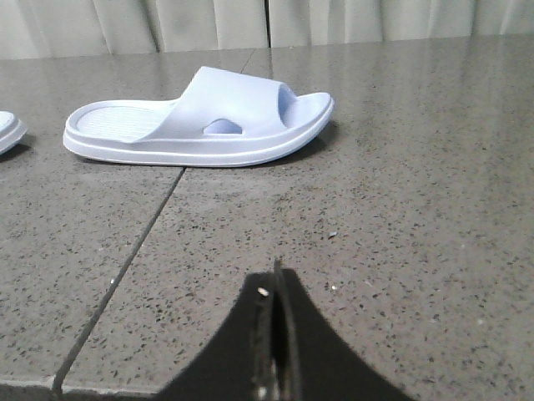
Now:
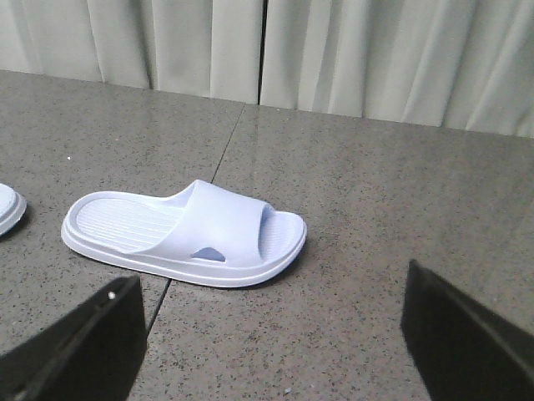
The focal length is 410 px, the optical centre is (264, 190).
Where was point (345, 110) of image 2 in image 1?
[363, 35]
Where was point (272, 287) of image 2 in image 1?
[302, 161]
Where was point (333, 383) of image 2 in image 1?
[389, 224]
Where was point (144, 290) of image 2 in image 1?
[156, 177]
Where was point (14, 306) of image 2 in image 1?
[12, 203]
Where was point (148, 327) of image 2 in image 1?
[161, 203]
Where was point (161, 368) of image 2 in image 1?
[178, 231]
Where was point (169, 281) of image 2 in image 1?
[184, 168]
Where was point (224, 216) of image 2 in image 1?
[236, 90]
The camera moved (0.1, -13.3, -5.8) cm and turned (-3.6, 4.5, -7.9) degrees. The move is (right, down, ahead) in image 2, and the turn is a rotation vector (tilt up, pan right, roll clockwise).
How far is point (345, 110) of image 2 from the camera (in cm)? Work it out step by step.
Match in image 1: (363, 35)
Lens distortion: small
Corrected for the turn = (363, 35) rotated by (3.6, -4.5, 7.9) degrees = (354, 21)
Disparity in y = 21 - 110 = -89 px
Pixels from centre = 21 - 190 = -169 px
Depth = (focal length · move down - pixels from centre · move ahead) / disparity = (410 · (-13.3) - (-169) · (-5.8)) / (-89) = (-5453 - 980.2) / (-89) = -6433.2 / (-89) = 72.3 cm
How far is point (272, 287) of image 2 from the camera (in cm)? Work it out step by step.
Match in image 1: (302, 161)
Lens distortion: small
Corrected for the turn = (302, 161) rotated by (3.6, -4.5, 7.9) degrees = (275, 139)
Disparity in y = 139 - 287 = -148 px
Pixels from centre = 139 - 190 = -51 px
Depth = (focal length · move down - pixels from centre · move ahead) / disparity = (410 · (-13.3) - (-51) · (-5.8)) / (-148) = (-5453 - 295.8) / (-148) = -5748.8 / (-148) = 38.8 cm
